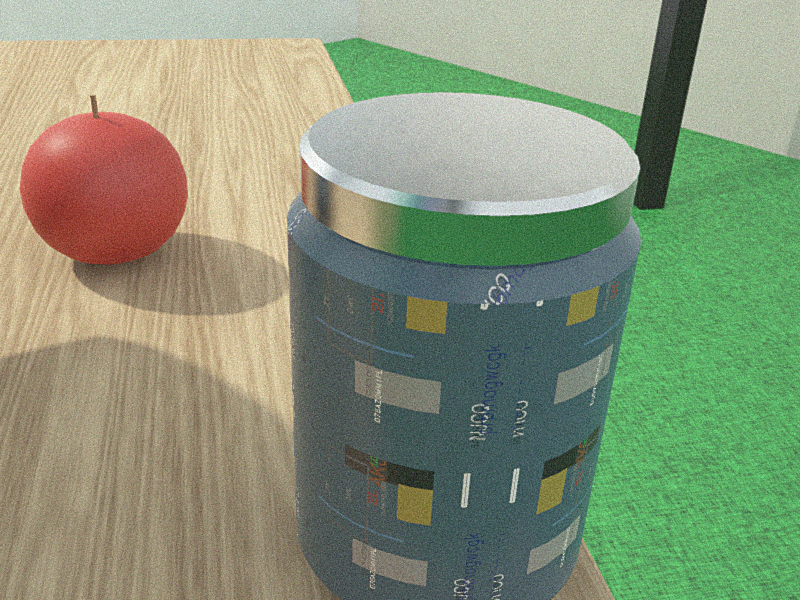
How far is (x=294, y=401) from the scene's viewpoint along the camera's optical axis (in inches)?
8.67

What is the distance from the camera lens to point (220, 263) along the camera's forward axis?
1.330 ft

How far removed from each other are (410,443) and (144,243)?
23.1cm

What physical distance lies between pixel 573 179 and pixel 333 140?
0.180 feet

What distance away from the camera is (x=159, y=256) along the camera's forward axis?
0.409m

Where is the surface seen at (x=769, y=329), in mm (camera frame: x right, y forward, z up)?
(856, 1954, -68)

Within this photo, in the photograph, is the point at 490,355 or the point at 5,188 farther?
the point at 5,188

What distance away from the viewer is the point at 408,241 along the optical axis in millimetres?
170

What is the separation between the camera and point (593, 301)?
180 millimetres

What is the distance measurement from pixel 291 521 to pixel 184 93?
464 millimetres

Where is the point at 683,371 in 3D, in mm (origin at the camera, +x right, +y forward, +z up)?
(601, 1789, -152)

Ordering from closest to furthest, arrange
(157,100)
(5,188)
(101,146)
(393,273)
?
(393,273)
(101,146)
(5,188)
(157,100)

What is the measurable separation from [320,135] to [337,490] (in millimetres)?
86

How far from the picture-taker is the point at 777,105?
2.971 m

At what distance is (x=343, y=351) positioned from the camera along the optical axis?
0.187 m

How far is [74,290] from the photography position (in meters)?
0.378

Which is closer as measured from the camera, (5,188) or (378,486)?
(378,486)

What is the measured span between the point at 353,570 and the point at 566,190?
11.3 centimetres

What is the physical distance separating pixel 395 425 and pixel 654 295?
1988 mm

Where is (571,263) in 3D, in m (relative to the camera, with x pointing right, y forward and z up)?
(0.036, 0.177, 0.008)

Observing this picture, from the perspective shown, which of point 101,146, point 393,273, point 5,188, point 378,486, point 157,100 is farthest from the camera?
point 157,100

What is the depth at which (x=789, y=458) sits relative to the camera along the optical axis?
1.554m

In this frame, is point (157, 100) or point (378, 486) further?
point (157, 100)
